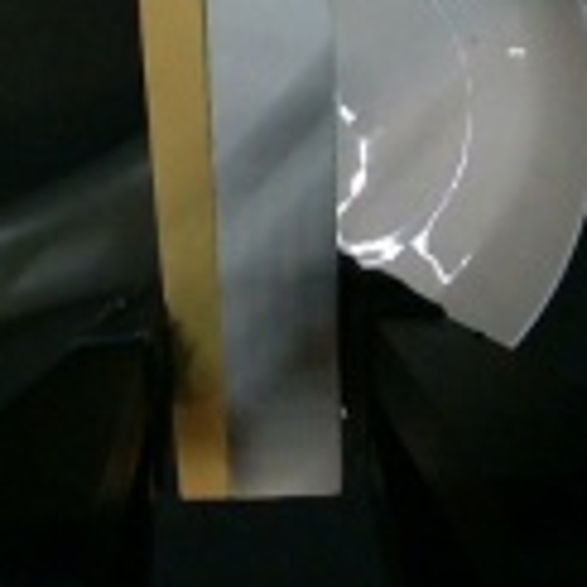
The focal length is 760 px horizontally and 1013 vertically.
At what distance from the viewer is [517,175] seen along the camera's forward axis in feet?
0.921

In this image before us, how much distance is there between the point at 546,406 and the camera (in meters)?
0.093

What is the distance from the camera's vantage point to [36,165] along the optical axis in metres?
0.236

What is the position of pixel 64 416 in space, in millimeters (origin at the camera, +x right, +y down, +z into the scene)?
(-28, 11, 92)

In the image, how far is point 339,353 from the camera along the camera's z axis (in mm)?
133

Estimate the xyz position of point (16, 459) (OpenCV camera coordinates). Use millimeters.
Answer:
(-31, 14, 83)

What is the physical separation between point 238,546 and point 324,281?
0.175 metres

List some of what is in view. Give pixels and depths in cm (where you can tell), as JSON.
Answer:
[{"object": "white dish", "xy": [483, 89], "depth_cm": 27.5}, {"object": "grey pan handle", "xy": [12, 281]}, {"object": "yellow-and-pale block", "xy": [247, 204]}]

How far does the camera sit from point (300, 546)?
0.292 meters

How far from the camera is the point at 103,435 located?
0.089 meters

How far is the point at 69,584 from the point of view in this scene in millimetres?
71

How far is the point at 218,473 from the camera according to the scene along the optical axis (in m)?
0.136
